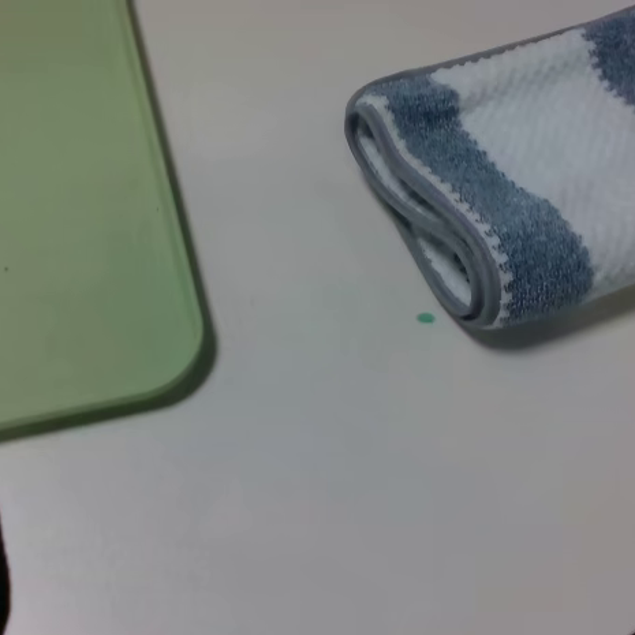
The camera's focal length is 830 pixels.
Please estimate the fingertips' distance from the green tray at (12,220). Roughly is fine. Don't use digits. Thirty-four centimetres.
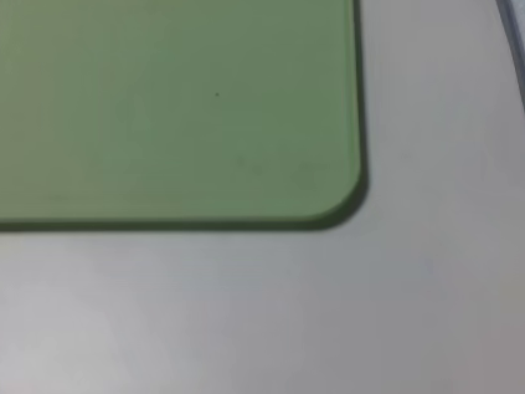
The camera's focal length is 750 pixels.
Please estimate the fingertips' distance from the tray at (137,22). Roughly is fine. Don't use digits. Thirty-eight centimetres.
